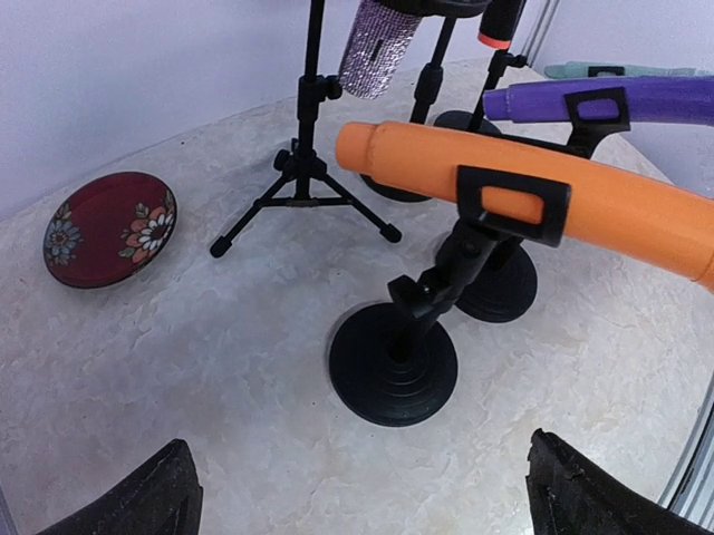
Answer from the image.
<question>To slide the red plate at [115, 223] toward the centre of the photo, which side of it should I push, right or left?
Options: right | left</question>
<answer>left</answer>
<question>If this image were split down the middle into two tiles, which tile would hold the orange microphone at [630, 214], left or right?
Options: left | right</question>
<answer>right</answer>
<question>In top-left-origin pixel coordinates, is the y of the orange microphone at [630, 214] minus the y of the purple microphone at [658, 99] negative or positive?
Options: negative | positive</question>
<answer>positive</answer>
